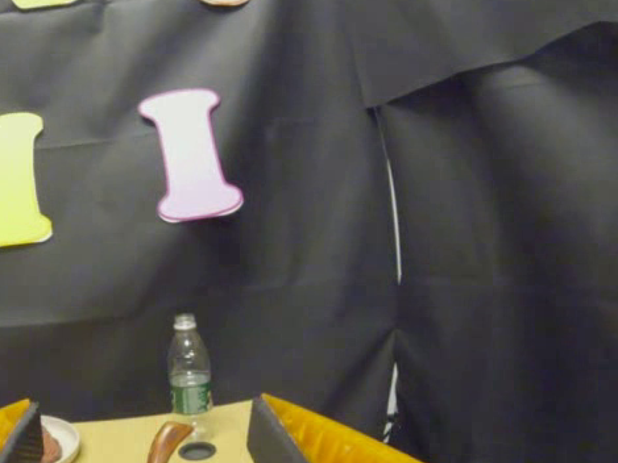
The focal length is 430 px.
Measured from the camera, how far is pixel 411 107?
2.976 feet

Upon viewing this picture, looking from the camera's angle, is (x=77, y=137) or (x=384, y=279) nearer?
(x=77, y=137)

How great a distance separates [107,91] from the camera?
2.502ft

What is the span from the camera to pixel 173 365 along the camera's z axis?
22.71 inches

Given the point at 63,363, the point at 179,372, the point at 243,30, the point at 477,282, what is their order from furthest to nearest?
the point at 243,30 > the point at 477,282 > the point at 63,363 > the point at 179,372

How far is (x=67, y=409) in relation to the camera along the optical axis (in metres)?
0.675

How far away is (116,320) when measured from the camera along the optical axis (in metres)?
0.732

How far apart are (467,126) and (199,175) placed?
564 mm

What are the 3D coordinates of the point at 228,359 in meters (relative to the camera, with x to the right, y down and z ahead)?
(-0.152, 0.300, 0.825)

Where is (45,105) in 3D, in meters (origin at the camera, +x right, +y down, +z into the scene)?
(-0.517, -0.309, 0.708)

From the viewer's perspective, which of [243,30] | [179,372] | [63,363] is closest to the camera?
[179,372]

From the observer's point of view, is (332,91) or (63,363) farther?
(332,91)

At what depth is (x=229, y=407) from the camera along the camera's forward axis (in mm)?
698

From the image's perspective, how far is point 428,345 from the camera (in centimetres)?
90.6

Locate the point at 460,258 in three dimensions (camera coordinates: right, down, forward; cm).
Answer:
(32.3, 5.8, 84.1)

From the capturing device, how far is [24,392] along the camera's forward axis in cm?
63.6

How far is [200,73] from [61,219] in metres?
0.472

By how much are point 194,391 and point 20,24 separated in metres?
0.939

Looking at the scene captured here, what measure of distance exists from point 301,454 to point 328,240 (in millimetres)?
826

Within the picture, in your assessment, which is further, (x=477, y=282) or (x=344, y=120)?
(x=344, y=120)

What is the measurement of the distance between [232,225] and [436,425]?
2.290 feet

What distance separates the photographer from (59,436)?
0.495m

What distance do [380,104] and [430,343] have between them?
0.620m
